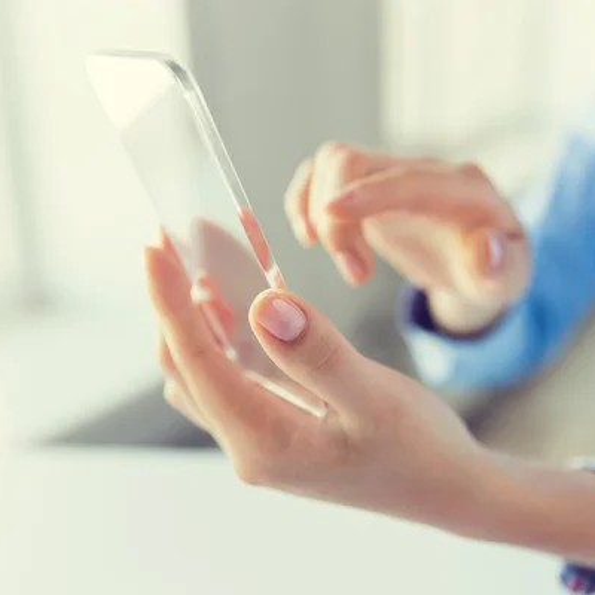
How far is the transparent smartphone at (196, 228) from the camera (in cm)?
40.9
